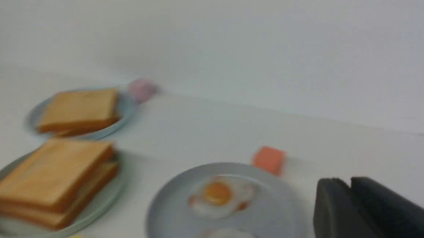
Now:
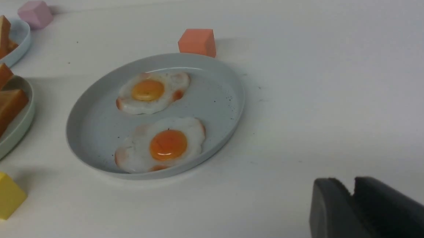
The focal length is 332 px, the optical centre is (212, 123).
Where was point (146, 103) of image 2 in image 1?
[213, 207]
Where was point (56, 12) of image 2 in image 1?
[156, 91]
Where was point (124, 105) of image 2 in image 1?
[194, 203]
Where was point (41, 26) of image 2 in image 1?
[142, 101]
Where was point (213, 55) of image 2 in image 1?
[279, 175]
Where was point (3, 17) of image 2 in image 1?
[114, 91]
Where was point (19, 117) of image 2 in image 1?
[109, 187]
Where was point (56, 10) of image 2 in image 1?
[156, 89]
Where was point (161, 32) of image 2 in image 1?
[237, 134]
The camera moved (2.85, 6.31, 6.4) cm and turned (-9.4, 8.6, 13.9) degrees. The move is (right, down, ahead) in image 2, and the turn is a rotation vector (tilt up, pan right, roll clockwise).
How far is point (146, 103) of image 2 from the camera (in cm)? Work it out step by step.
In image 1: (213, 207)
Lens distortion: small
Corrected for the turn = (213, 207) rotated by (9.4, -8.6, -13.9) degrees = (177, 155)
Disparity in y = 155 - 103 = 52 px
Pixels from centre = 155 - 123 = 32 px
Depth = (focal length * move down - pixels from centre * move ahead) / disparity = (332 * 6.31 - 32 * 6.4) / 52 = (2094.92 - 204.8) / 52 = 1890.12 / 52 = 36.3 cm
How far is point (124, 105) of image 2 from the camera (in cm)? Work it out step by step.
In image 1: (194, 203)
Lens distortion: small
Corrected for the turn = (194, 203) rotated by (9.4, -8.6, -13.9) degrees = (158, 156)
Disparity in y = 156 - 105 = 51 px
Pixels from centre = 156 - 123 = 33 px
Depth = (focal length * move down - pixels from centre * move ahead) / disparity = (332 * 6.31 - 33 * 6.4) / 51 = (2094.92 - 211.2) / 51 = 1883.72 / 51 = 36.9 cm
